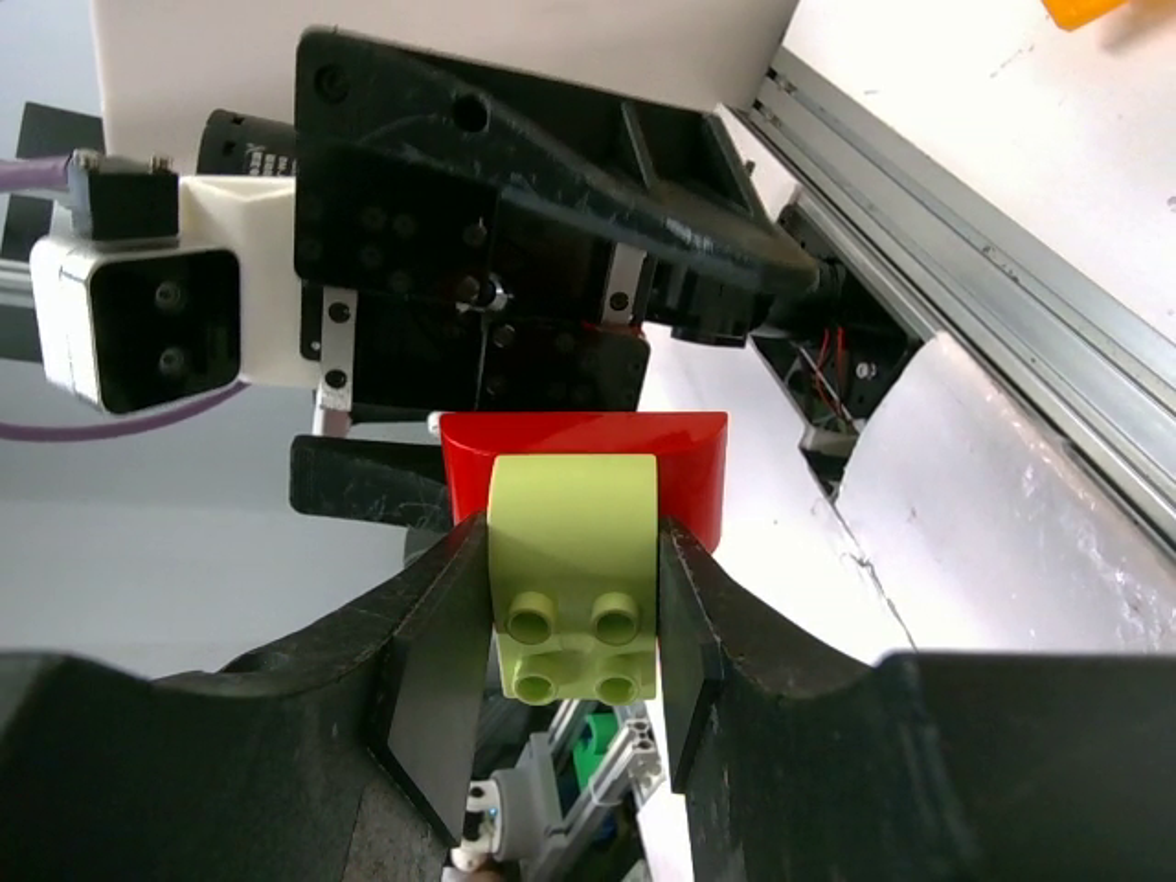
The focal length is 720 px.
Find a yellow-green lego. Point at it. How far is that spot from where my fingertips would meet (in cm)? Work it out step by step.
Where the fingertips would meet: pixel (575, 528), depth ≈ 14.9 cm
Yellow-green lego: pixel (574, 519), depth ≈ 13.3 cm
Ahead = object depth − fingertip depth = 13.3 − 14.9 = -1.6 cm
Right of the fingertips ≈ 0.0 cm
Down from the fingertips ≈ -0.4 cm
Straight-line distance = √(ahead² + right² + down²) = √((-1.6)² + 0.0² + (-0.4)²) = 1.6 cm
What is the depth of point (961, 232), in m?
0.43
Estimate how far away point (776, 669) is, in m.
0.07
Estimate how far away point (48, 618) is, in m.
2.24
